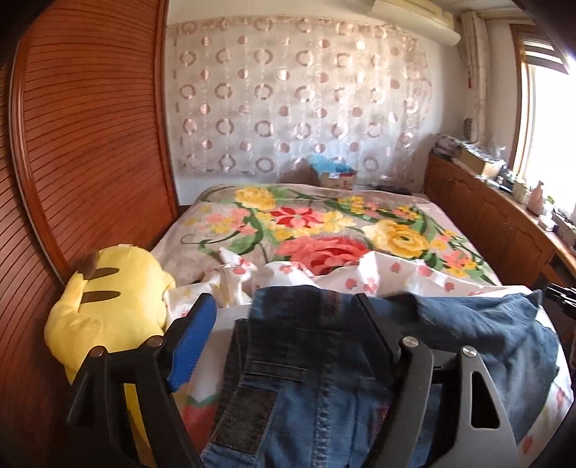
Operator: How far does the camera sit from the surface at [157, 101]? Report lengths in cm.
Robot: 67.1
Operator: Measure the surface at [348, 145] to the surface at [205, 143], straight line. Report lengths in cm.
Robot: 117.9
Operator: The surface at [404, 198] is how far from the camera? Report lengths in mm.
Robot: 1229
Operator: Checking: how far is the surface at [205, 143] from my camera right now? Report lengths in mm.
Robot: 1632
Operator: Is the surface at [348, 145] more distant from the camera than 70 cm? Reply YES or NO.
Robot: YES.
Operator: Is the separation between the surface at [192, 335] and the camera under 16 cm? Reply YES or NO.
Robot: YES.
